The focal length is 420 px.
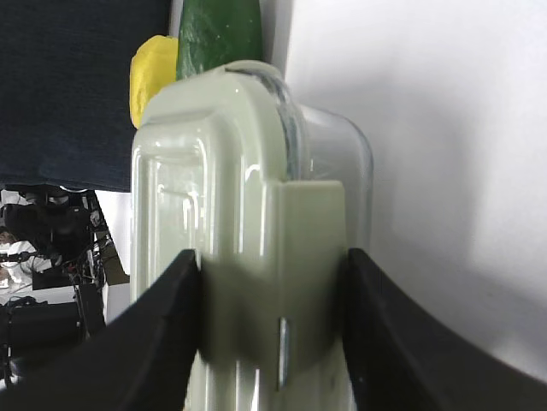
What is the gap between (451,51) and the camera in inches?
4.57

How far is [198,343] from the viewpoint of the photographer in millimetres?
108

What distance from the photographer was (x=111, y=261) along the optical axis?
6.193ft

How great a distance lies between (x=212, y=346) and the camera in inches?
4.17

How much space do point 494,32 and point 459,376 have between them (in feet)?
0.275

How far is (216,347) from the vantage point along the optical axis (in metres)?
0.105

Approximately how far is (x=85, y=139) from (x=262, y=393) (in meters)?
0.306

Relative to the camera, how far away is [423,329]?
0.256 feet

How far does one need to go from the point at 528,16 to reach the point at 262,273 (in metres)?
0.085

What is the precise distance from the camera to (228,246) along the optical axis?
100mm

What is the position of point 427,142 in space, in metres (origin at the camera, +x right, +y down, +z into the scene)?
(0.045, -0.014, 0.124)

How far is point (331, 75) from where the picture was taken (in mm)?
161

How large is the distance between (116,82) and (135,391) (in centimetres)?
31.5

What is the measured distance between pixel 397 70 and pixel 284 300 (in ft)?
0.271

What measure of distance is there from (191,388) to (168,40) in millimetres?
213

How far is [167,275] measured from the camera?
0.327ft

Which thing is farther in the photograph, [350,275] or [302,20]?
[302,20]

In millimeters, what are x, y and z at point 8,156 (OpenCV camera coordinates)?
(-207, -26, 327)

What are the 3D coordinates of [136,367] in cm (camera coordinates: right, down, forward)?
(-2.2, 2.8, 6.6)

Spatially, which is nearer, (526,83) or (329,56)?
(526,83)

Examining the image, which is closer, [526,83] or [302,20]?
[526,83]

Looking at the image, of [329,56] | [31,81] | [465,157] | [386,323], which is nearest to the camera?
[386,323]

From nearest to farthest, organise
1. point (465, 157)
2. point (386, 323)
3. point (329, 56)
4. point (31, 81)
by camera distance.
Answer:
1. point (386, 323)
2. point (465, 157)
3. point (329, 56)
4. point (31, 81)
